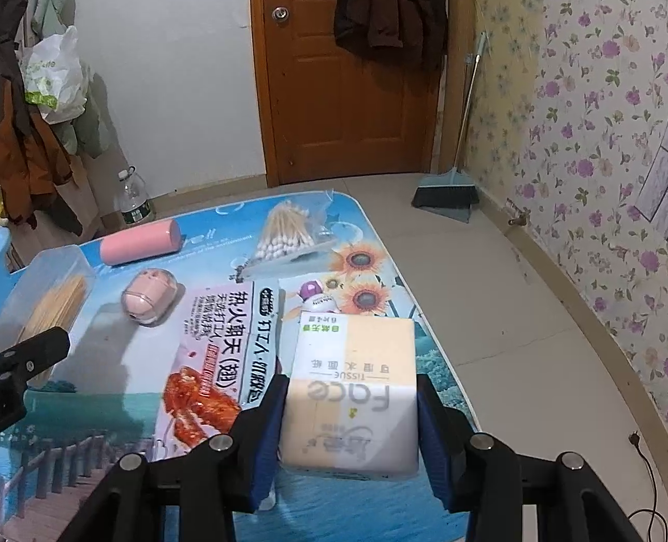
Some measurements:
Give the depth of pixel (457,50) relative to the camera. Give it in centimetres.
Roughly 111.2 centimetres from the viewpoint.
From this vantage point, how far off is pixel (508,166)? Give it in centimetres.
Roughly 114.4 centimetres from the viewpoint.
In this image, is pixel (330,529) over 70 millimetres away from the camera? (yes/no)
Yes.
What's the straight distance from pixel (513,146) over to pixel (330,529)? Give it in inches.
Best guess: 54.3 inches.
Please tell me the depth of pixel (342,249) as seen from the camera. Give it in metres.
The depth is 0.276 metres.
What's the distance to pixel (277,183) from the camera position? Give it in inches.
It's about 62.4 inches away.
